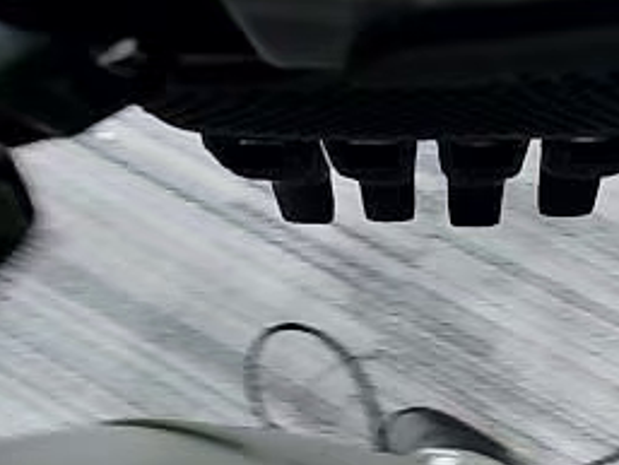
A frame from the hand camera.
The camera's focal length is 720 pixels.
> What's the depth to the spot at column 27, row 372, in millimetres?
Approx. 711 millimetres.
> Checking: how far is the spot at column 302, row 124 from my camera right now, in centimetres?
Approx. 7.7 centimetres.
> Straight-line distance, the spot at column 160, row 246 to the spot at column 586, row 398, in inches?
Approx. 16.5 inches.
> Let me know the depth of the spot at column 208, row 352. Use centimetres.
Approx. 67.4 centimetres.
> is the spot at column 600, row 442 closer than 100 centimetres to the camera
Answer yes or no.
Yes.
